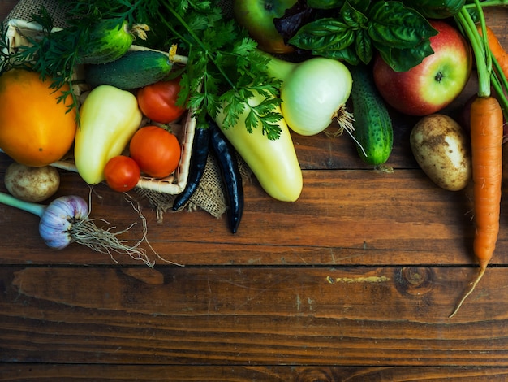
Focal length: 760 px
the white onion at (312,93) how wide
(Unit: cm) Answer: approx. 6.7cm
what length is the orange carrot at (485,180)
(Unit: cm) Answer: approx. 18.4cm
What is the depth value of the wicker basket at (178,129), in cm? Answer: approx. 64.6cm
Depth of the yellow bell pepper at (267,155) from the viewer, in cm? Answer: approx. 63.7cm
